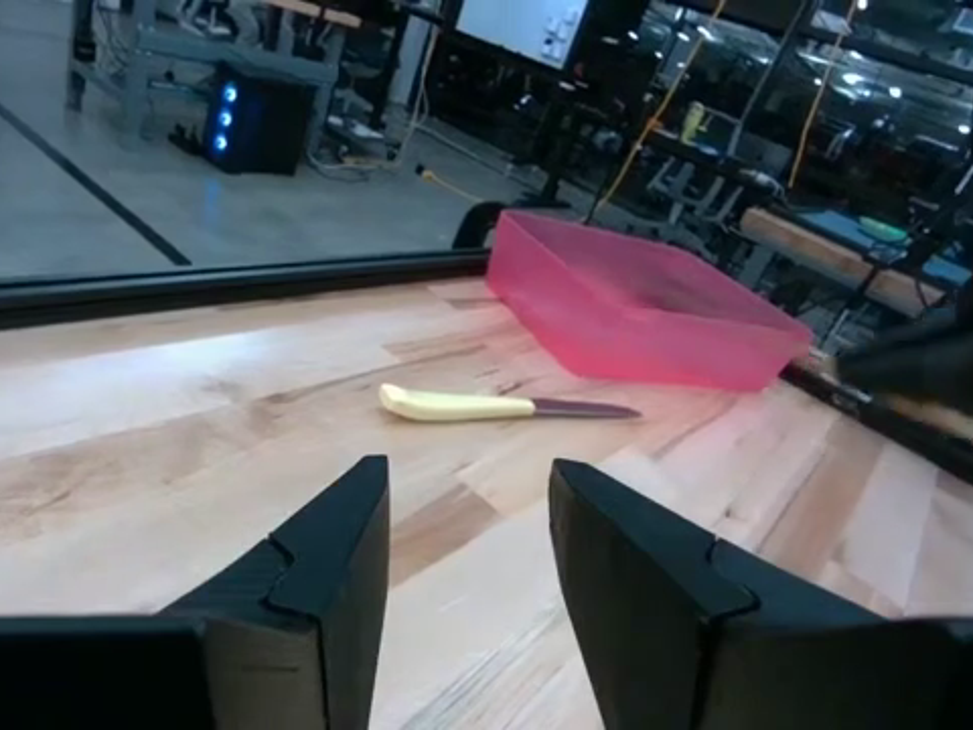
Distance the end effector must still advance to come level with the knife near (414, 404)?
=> 25.0 centimeters or so.
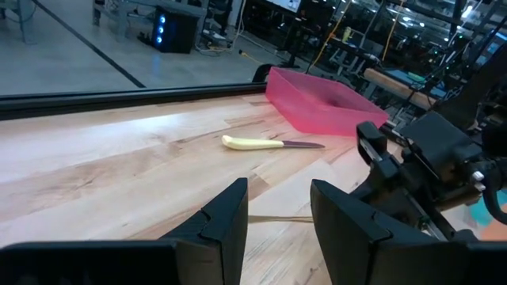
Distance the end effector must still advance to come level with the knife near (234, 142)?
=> 25.2 centimeters or so.
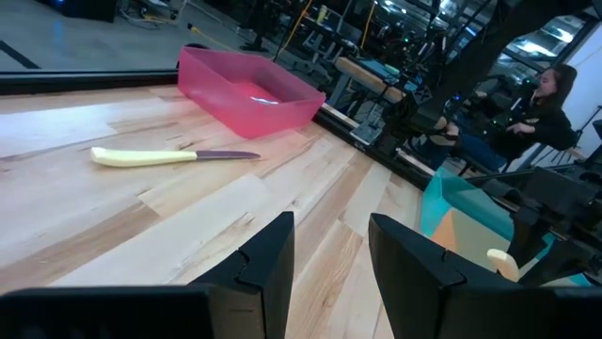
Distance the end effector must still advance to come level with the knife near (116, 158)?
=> 19.2 centimeters or so.
